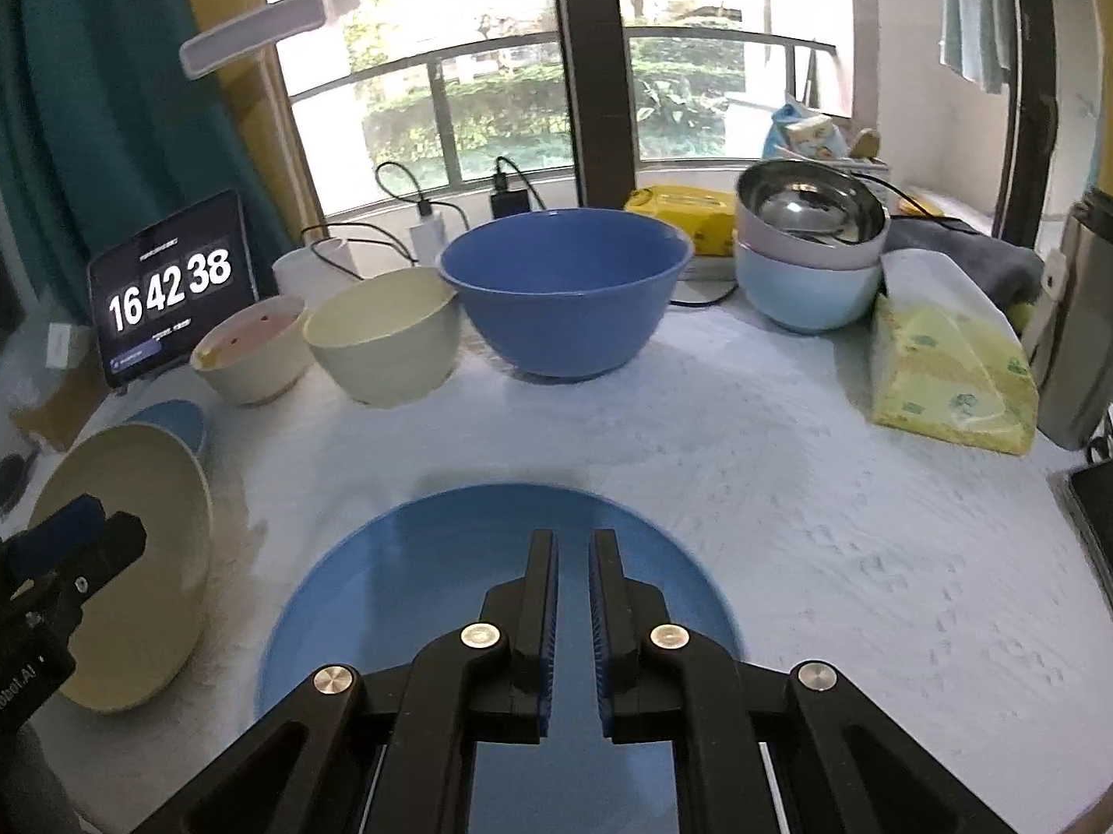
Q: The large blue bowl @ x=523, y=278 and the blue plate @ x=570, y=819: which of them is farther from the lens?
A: large blue bowl
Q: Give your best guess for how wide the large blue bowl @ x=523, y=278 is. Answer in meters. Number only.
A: 0.120
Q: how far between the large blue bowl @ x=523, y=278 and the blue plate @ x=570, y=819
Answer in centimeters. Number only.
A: 34.4
